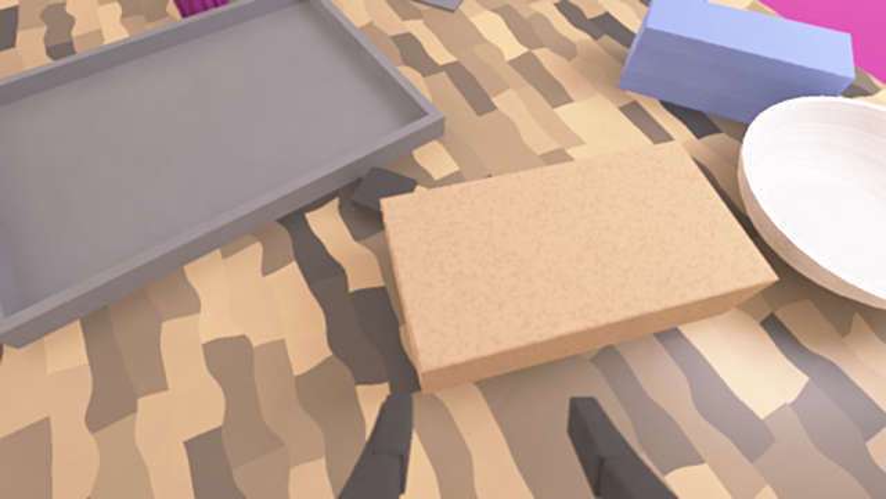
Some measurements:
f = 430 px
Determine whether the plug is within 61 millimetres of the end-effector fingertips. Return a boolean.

false

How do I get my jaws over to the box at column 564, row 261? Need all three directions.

right by 37 millimetres, then up by 14 millimetres, then forward by 79 millimetres

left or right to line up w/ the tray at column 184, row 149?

left

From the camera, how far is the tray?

242 millimetres

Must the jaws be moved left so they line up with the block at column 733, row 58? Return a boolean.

false

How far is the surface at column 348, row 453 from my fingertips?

98 millimetres

